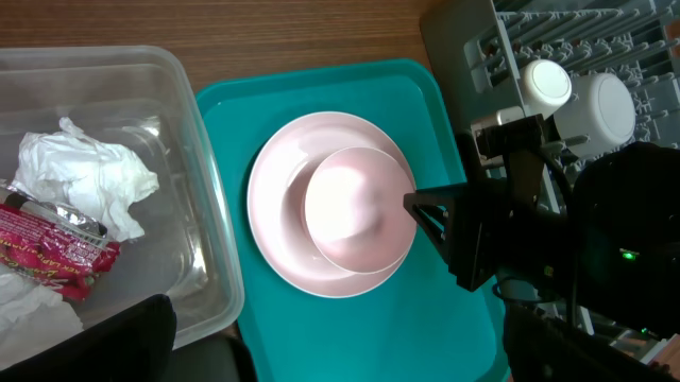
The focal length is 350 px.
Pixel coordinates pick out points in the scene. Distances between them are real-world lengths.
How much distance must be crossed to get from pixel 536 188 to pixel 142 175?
296mm

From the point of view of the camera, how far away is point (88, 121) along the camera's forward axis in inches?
10.79

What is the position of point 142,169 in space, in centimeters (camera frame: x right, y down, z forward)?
(-15.5, -1.8, 26.8)

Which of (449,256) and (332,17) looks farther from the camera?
(332,17)

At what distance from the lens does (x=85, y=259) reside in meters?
0.24

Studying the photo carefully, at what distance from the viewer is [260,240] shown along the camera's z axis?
316 mm

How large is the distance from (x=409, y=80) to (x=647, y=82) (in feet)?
1.30

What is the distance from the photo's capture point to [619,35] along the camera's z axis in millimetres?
513

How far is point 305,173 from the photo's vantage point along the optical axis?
1.155 feet

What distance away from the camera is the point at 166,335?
0.299 ft

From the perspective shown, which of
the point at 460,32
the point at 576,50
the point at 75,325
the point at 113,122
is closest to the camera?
the point at 75,325

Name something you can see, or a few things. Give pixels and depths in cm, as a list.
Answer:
- shiny red wrapper (48,249): 22.8 cm

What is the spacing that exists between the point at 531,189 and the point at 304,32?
0.930ft

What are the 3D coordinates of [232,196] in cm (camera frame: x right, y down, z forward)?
(-10.3, 0.4, 32.4)

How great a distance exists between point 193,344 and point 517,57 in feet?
1.62

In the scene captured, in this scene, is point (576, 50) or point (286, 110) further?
point (576, 50)

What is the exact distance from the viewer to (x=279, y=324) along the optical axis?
1.069ft

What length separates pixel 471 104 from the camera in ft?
1.36
